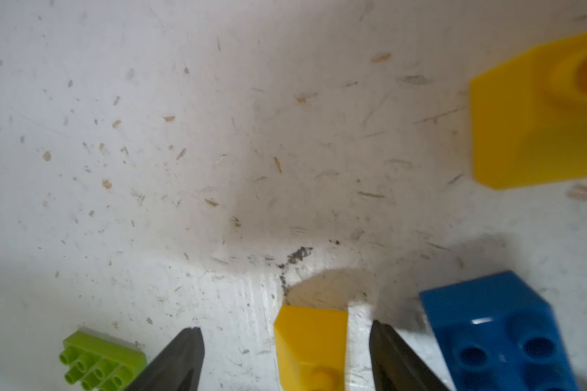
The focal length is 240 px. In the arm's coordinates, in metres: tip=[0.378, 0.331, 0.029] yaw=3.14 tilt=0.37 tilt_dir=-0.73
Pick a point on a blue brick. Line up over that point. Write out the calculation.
Blue brick: at (499, 337)
Going straight down, the gripper lands at: (286, 335)
Offset right in the image ≈ 0.069 m
Offset up in the image ≈ 0.017 m
Image right, in the arm's axes = (cos(yaw), sin(yaw)) = (cos(3.14), sin(3.14)) = (-1.000, 0.002)
Image up, in the arm's axes = (-sin(yaw), cos(yaw)) = (-0.002, -1.000)
Move = offset right × image right + offset up × image up = 0.069 × (-1.000, 0.002) + 0.017 × (-0.002, -1.000) = (-0.069, -0.017) m
New position = tip + move = (0.378, 0.331) + (-0.069, -0.017) = (0.309, 0.314) m
Distance to move = √((-0.069)² + (-0.017)²) = 0.071 m
Lined up to begin with (within 0.02 m)? 0.071 ≥ 0.02, so no
